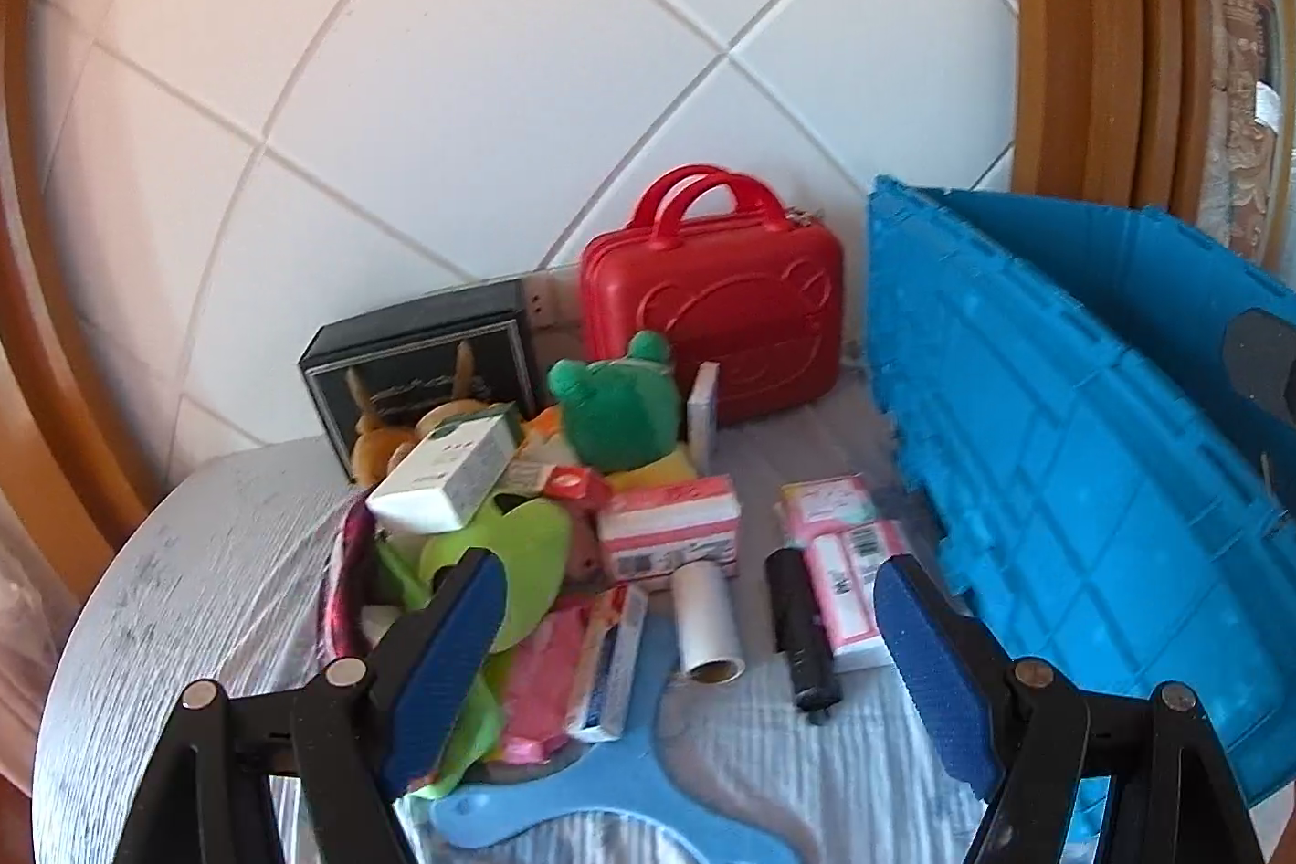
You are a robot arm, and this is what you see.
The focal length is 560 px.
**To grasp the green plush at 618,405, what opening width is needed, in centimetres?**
Best guess: 10.8 centimetres.

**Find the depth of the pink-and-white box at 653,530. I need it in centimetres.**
42.7 centimetres.

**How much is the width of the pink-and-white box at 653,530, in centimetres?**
6.8 centimetres, roughly.

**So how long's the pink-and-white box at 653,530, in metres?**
Looks like 0.111 metres.

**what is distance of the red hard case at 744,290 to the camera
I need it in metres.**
Looks like 0.560 metres.

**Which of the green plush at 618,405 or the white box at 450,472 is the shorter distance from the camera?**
The white box is in front.

